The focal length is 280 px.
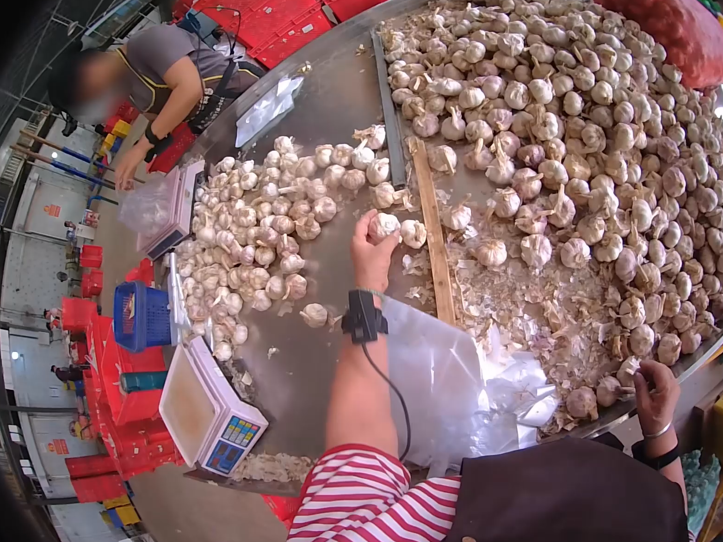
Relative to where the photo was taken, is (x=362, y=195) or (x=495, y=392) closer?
(x=495, y=392)

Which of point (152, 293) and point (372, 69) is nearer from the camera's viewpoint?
point (372, 69)

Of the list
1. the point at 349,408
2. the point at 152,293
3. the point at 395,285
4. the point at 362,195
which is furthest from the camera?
the point at 152,293

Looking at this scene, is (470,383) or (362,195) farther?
(362,195)

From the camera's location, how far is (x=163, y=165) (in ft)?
3.34

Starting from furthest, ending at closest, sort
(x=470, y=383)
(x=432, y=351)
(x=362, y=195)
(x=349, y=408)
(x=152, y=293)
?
1. (x=152, y=293)
2. (x=362, y=195)
3. (x=432, y=351)
4. (x=470, y=383)
5. (x=349, y=408)

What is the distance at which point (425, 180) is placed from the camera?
506 mm

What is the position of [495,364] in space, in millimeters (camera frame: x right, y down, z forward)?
(204, 146, 386)

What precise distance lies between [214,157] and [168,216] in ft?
1.17

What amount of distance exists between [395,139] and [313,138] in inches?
10.22

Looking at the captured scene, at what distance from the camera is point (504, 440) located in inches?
14.33

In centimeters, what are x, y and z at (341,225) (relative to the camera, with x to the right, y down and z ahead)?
(-4.4, -9.9, 61.6)

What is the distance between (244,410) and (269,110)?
86.4 cm

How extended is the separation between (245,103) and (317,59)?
0.30 m

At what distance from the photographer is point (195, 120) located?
0.80m

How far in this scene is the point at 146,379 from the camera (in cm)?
68.8

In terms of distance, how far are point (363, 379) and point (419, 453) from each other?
0.20 meters

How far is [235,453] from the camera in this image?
0.60 meters

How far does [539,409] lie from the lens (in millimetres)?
355

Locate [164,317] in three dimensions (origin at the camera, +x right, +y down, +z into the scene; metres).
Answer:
(-0.672, 0.153, 0.784)

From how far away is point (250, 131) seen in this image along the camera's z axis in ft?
2.63

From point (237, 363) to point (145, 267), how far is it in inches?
52.47

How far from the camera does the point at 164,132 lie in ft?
1.88
